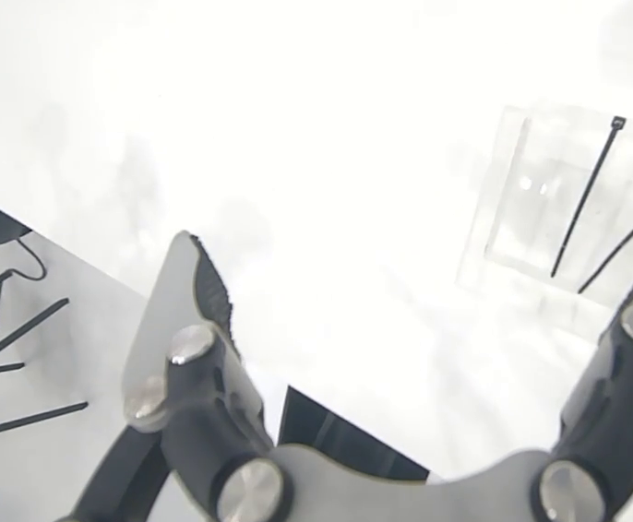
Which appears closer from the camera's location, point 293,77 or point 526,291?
point 526,291

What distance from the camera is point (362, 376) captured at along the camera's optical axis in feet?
1.077

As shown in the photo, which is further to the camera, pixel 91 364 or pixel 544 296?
pixel 91 364

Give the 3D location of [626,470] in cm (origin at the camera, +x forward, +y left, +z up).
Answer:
(5.7, -4.7, -3.3)

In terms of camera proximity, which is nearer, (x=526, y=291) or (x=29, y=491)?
(x=526, y=291)

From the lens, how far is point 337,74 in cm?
25.6

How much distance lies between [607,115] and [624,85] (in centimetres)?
1.6

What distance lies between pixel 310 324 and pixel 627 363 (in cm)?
29.3

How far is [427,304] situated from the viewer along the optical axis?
0.268 meters

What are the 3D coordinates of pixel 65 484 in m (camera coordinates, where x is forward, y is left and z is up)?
(3.005, 1.252, -1.181)

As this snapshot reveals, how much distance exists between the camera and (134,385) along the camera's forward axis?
0.097 m

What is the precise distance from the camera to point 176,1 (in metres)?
0.318

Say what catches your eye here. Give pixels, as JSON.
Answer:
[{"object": "clear sheet", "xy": [511, 190]}]

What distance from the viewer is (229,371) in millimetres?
92

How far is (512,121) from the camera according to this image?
0.192 meters

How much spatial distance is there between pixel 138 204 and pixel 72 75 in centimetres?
12.2

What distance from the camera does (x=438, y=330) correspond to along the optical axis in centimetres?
26.8

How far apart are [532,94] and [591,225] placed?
0.075 meters
